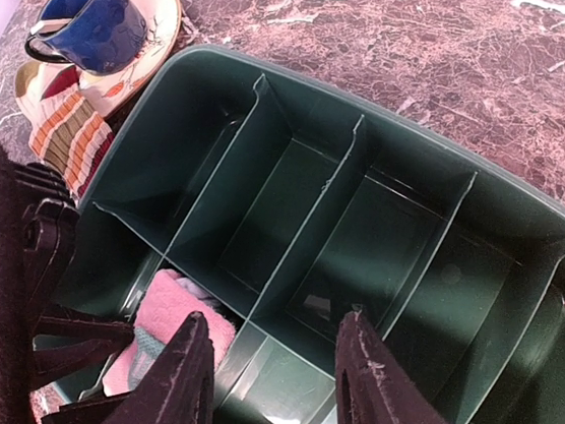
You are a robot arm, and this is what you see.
Operator: From this vantage point, how far off is pixel x=267, y=416? No need to be exact. Answer in a sentence.
Robot: Pixel x=267, y=416 is at a depth of 0.22 metres.
Operator: From this vantage point, how far off is pixel x=397, y=311? No need to be exact. Answer in a sentence.
Robot: Pixel x=397, y=311 is at a depth of 0.16 metres.
Operator: From this vantage point, how far off is pixel x=498, y=203? No need to be exact. Answer in a sentence.
Robot: Pixel x=498, y=203 is at a depth of 0.15 metres.
